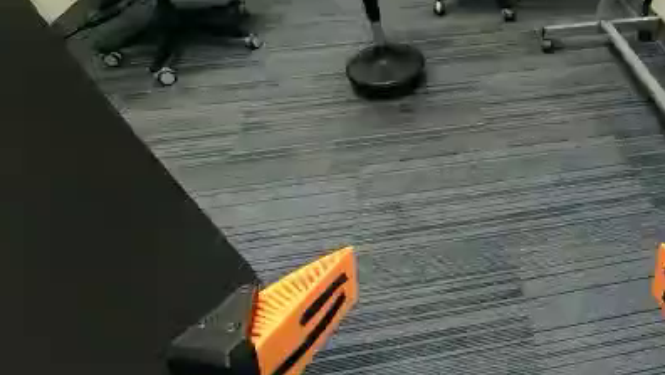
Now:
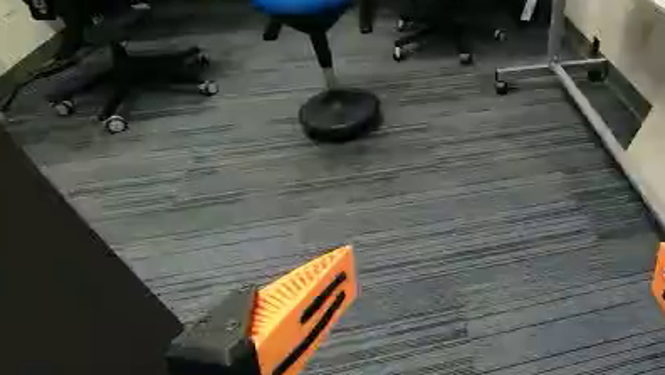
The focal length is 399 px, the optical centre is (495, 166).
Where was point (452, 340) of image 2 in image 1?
[507, 299]
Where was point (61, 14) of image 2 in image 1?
out of view
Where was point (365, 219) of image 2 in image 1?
[416, 178]
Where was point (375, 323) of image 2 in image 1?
[430, 280]
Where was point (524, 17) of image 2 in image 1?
out of view
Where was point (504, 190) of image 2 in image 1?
[555, 153]
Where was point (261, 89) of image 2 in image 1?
[303, 44]
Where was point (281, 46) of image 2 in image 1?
out of view
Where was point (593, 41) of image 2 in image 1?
out of view
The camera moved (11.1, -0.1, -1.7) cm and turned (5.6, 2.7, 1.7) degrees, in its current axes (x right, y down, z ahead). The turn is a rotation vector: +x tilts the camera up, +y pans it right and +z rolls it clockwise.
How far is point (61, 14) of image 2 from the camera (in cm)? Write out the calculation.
In image 1: out of view, so can't triangulate
Depth by eye ~ 147.4 cm
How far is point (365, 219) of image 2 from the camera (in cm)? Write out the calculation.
In image 1: (416, 178)
Lens distortion: small
With the camera's turn undone = (416, 178) rotated by (-5.6, -2.7, -1.7) degrees = (397, 220)
Shift in x = 397 - 365 = 32 px
Pixels from centre = 397 - 495 = -98 px
Depth = (focal length * move right - pixels from centre * move ahead) / shift = (399 * 11.1 - (-98) * (-1.7)) / 32 = (4428.9 - 166.6) / 32 = 4262.3 / 32 = 133.2 cm
